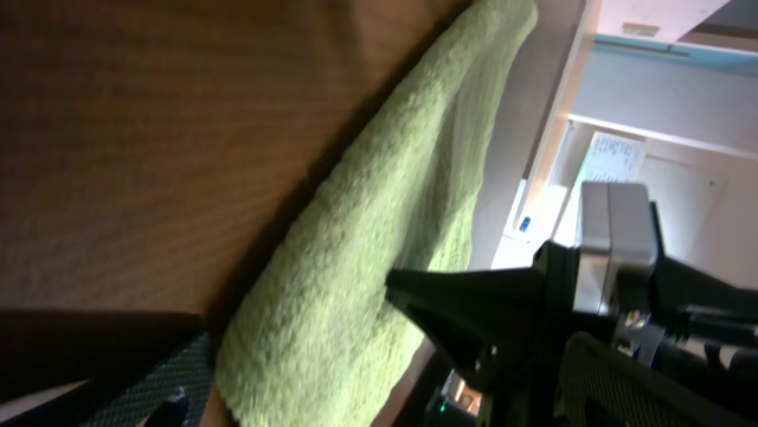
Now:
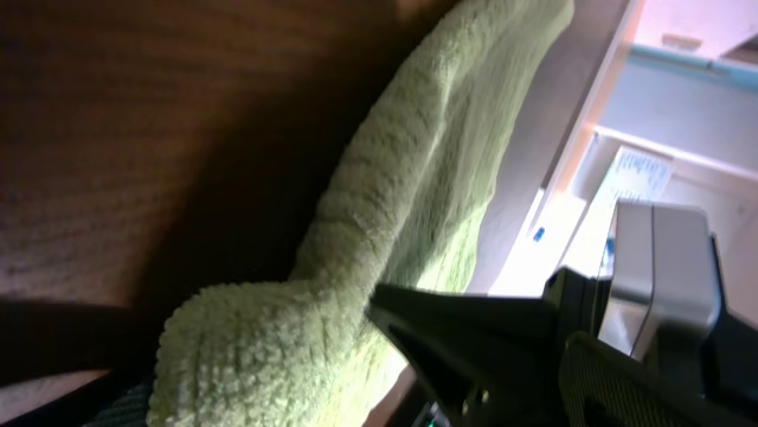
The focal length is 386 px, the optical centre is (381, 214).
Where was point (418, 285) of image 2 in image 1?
[428, 269]
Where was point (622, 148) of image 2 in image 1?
[596, 134]
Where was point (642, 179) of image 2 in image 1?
[618, 161]
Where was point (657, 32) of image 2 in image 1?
[618, 21]
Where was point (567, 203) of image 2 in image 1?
[549, 191]
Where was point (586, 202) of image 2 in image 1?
[567, 189]
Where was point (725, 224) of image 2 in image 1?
[700, 197]
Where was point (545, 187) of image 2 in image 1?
[526, 178]
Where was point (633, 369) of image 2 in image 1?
on the gripper
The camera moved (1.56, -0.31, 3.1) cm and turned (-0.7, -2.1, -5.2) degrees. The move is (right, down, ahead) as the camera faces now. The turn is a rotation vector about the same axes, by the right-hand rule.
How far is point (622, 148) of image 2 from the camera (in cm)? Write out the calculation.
Match in image 1: (596, 134)
Lens distortion: small
With the camera's turn undone = (596, 134) rotated by (0.7, 2.1, 5.2) degrees = (622, 148)
Disparity in x = 622 - 622 = 0 px, too small to triangulate
Estimated depth ≈ 288.9 cm
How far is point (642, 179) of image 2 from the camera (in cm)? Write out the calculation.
Match in image 1: (618, 161)
Lens distortion: small
With the camera's turn undone = (618, 161) rotated by (0.7, 2.1, 5.2) degrees = (642, 178)
Disparity in y = 178 - 179 = -1 px, too small to triangulate
Estimated depth ≈ 290.8 cm
